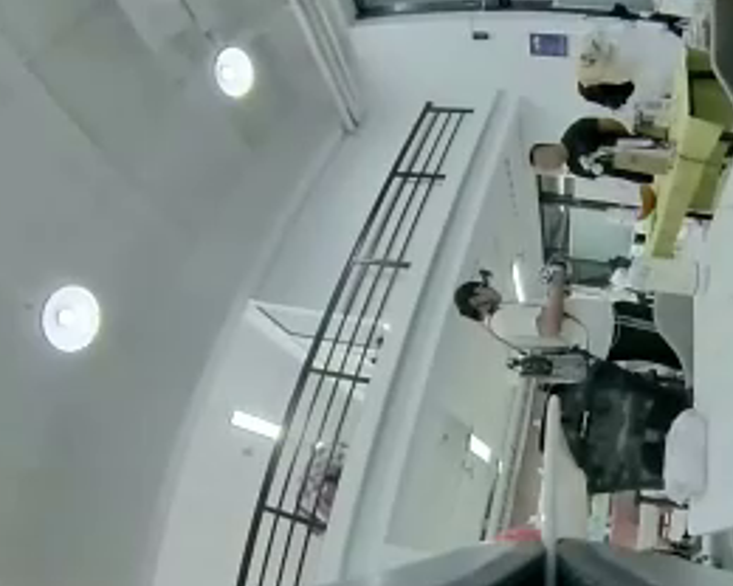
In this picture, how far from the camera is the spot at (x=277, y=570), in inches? 148.0 inches
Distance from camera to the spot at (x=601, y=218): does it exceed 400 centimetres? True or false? true
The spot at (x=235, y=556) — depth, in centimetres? 575.6 centimetres
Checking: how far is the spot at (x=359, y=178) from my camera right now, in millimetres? 5891 millimetres
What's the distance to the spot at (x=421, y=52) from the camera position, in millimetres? 5433 millimetres
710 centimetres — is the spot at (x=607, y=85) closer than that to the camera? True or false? true
